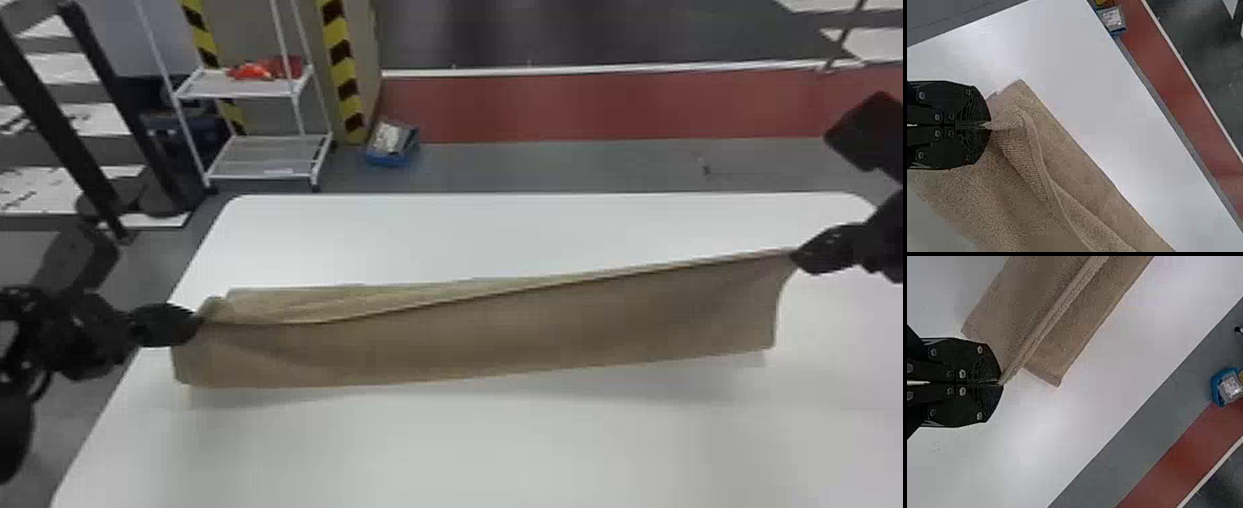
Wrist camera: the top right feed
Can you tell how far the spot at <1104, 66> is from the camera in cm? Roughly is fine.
The camera is 44 centimetres from the spot at <1104, 66>.
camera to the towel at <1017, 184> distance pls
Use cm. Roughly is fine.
26 centimetres or so.
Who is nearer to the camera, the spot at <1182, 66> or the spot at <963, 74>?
the spot at <963, 74>
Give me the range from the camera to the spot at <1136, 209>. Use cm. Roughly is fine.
Somewhere near 39 centimetres.
